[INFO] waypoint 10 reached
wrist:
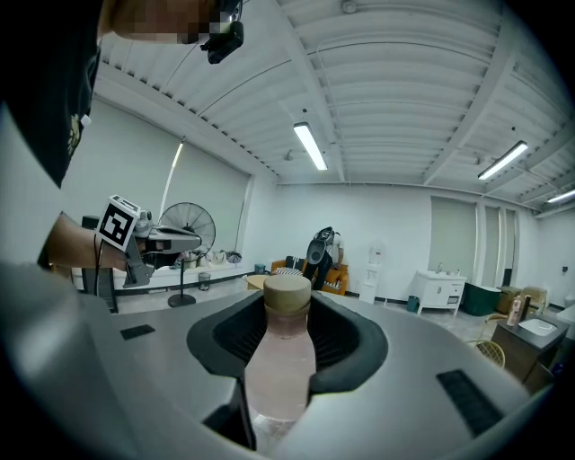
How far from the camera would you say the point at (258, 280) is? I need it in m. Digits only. 2.04
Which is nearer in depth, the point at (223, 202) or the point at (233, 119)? point at (233, 119)
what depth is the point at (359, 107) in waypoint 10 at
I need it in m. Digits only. 1.28
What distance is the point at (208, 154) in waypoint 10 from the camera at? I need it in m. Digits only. 2.30
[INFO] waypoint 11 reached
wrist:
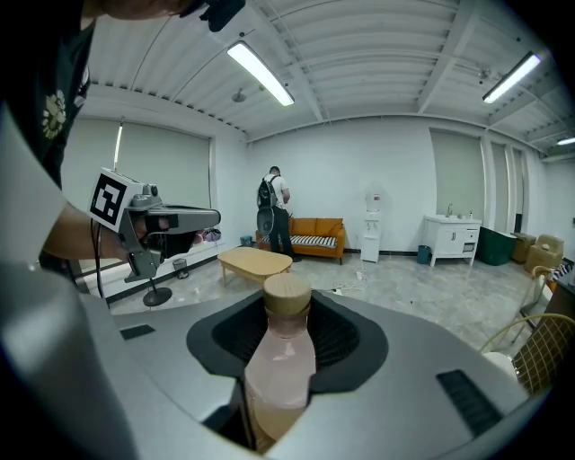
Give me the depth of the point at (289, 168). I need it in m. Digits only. 2.90
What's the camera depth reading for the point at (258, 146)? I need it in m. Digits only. 3.15
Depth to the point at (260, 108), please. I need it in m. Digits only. 2.13
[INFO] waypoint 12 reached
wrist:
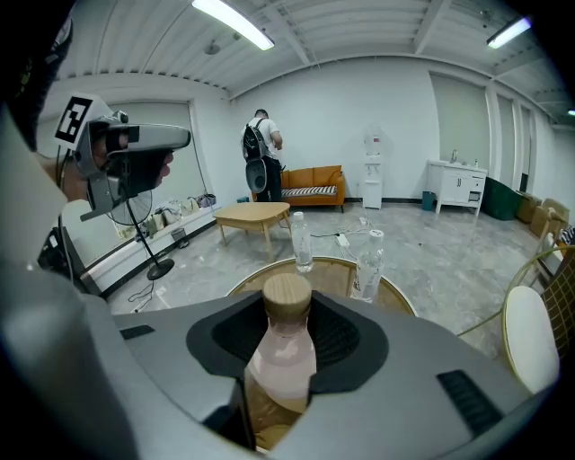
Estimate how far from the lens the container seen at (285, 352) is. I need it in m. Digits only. 0.31
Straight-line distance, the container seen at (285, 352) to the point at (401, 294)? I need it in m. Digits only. 0.37
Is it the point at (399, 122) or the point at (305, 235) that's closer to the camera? point at (305, 235)
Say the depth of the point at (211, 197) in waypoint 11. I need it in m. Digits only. 2.65
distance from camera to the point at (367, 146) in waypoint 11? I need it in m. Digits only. 2.15
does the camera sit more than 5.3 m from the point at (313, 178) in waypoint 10 No.
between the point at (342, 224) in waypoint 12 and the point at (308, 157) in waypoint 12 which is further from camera point at (308, 157) in waypoint 12
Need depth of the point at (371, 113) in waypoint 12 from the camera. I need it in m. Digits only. 1.69
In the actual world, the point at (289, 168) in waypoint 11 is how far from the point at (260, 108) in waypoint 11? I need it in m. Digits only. 1.35
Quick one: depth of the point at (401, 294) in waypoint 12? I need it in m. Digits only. 0.30
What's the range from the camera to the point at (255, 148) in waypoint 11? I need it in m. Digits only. 3.19
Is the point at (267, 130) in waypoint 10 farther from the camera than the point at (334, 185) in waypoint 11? No.
